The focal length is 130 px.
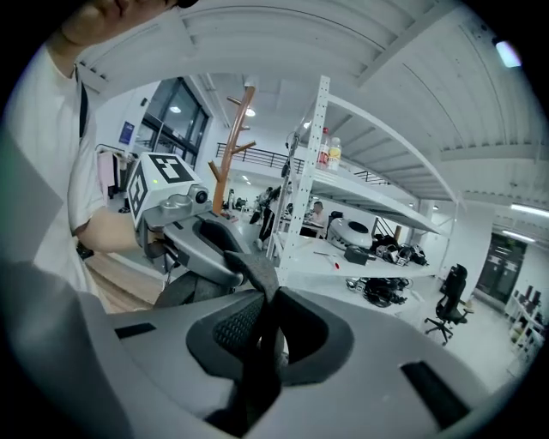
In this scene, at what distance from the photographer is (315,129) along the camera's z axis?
18.85 inches

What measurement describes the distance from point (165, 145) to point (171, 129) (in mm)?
514

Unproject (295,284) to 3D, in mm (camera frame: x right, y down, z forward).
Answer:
(187, 543, 1071)

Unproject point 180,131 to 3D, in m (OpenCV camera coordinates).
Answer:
(-3.217, -3.133, 3.341)

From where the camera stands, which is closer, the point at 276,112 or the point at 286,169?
the point at 286,169

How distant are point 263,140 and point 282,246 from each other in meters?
5.954

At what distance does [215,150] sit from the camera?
538.5cm

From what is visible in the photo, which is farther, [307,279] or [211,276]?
[307,279]

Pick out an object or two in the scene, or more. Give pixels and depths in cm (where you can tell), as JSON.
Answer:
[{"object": "coat rack", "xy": [230, 142], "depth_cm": 40.5}, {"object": "strap", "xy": [256, 267]}]

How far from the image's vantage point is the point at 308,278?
1200 mm

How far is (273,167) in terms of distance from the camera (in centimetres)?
569.8

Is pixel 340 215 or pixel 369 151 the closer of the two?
pixel 369 151

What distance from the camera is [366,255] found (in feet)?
2.218

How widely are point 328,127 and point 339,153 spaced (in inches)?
15.19

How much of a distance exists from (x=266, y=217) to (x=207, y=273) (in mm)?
2436

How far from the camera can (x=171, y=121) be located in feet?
9.013

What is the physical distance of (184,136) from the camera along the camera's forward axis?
12.022 ft

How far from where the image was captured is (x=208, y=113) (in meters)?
4.075
